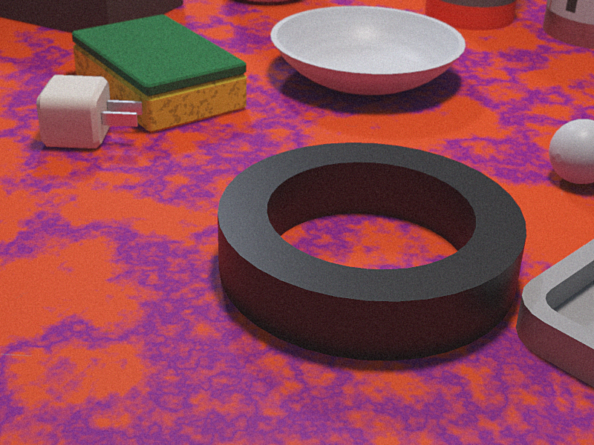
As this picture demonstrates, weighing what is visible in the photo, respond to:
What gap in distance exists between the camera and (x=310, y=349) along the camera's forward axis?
0.978 ft

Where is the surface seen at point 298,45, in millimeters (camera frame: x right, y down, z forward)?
(1, -99, 507)

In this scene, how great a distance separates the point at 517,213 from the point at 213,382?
128 mm

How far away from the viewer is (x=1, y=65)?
501 millimetres

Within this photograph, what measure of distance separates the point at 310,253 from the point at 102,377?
0.099m

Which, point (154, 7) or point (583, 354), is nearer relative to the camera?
point (583, 354)

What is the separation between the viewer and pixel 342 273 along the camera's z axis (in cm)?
29.5

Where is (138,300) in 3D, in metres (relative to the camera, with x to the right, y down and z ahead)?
(-0.056, 0.027, 0.319)

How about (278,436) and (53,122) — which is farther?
(53,122)

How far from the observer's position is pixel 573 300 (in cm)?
32.1

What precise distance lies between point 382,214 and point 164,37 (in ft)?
0.566

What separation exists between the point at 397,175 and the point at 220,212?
3.10 inches

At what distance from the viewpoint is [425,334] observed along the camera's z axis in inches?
11.47

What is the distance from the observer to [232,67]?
44.3cm

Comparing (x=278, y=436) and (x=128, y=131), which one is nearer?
(x=278, y=436)

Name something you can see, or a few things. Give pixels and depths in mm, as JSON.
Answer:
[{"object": "charger", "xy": [81, 111], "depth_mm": 404}, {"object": "sponge", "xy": [162, 70], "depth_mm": 434}]

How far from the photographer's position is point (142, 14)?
0.560m

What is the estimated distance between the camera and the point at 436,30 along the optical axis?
1.678ft
